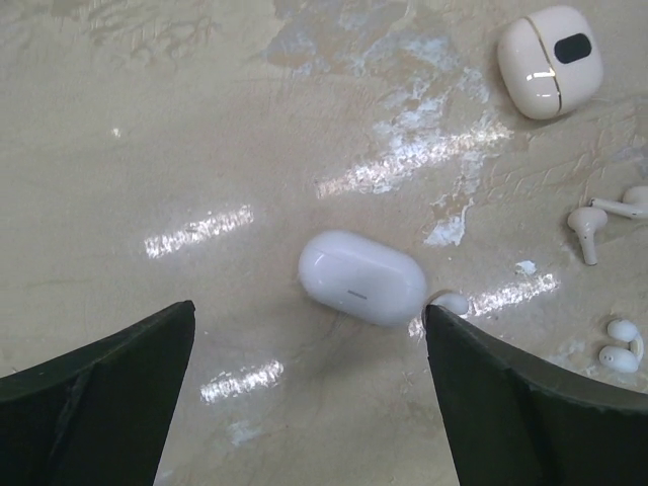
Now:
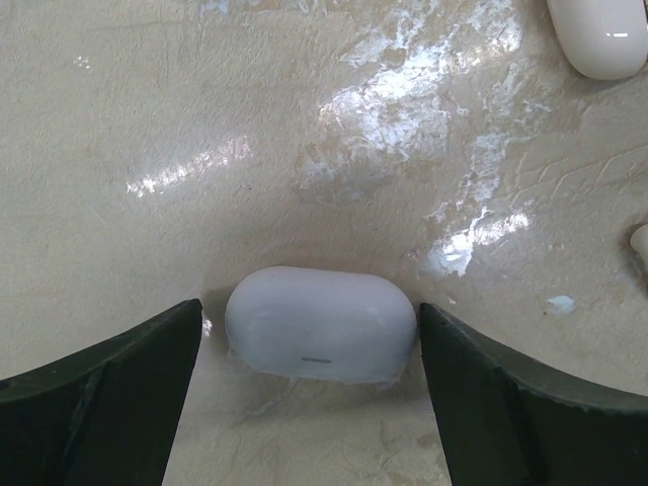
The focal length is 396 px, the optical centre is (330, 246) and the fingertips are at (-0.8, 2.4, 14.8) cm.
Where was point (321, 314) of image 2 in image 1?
[364, 258]
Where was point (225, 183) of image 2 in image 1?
[300, 178]
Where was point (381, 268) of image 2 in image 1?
[402, 239]
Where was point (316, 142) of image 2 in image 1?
[361, 153]
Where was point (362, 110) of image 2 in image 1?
[392, 135]
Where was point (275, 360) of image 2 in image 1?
[329, 290]
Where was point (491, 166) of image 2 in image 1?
[474, 172]
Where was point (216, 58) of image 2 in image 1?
[300, 100]
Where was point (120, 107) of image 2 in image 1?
[235, 128]
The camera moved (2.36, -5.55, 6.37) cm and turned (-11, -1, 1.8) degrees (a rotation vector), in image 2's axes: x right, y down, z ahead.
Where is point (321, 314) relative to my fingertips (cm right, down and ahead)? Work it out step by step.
Same point in image 1: (364, 258)
Lens distortion: small
Corrected for the turn = (364, 258) rotated by (11, 1, -1.8) degrees = (371, 180)
Disparity in y = 180 − 314 = -134 px
Pixels from centre = 180 − 246 = -66 px
Depth = (focal length × move down − pixels from centre × move ahead) ÷ disparity = (396 × (-5.55) − (-66) × 6.37) ÷ (-134) = (-2197.8 − (-420.42)) ÷ (-134) = -1777.38 ÷ (-134) = 13.3 cm
Right of the camera = (x − centre x) × depth ÷ focal length = (321 − 330) × 13.3 ÷ 396 = -0.3 cm
Down from the camera = (y − centre y) × depth ÷ focal length = (314 − 246) × 13.3 ÷ 396 = 2.3 cm
Offset = (right, down, depth) − fingertips = (-0.3, 2.3, 13.3) − (-0.8, 2.4, 14.8) = (0.5, -0.1, -1.5) cm
Would the fingertips close on that exact spot? maybe
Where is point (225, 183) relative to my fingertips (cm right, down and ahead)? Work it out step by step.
Same point in image 1: (300, 178)
Lens distortion: small
Corrected for the turn = (300, 178) rotated by (11, 1, -1.8) degrees = (302, 97)
Disparity in y = 97 − 183 = -86 px
Pixels from centre = 97 − 246 = -149 px
Depth = (focal length × move down − pixels from centre × move ahead) ÷ disparity = (396 × (-5.55) − (-149) × 6.37) ÷ (-86) = (-2197.8 − (-949.13)) ÷ (-86) = -1248.67 ÷ (-86) = 14.5 cm
Right of the camera = (x − centre x) × depth ÷ focal length = (225 − 330) × 14.5 ÷ 396 = -3.8 cm
Down from the camera = (y − centre y) × depth ÷ focal length = (183 − 246) × 14.5 ÷ 396 = -2.3 cm
Offset = (right, down, depth) − fingertips = (-3.8, -2.3, 14.5) − (-0.8, 2.4, 14.8) = (-3.0, -4.7, -0.3) cm
Would the fingertips close on that exact spot? no
